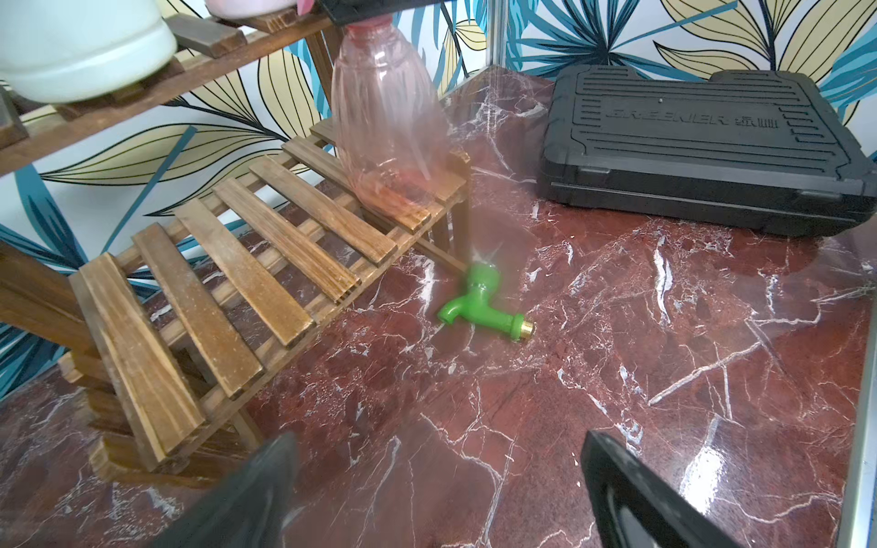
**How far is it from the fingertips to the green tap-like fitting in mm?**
266

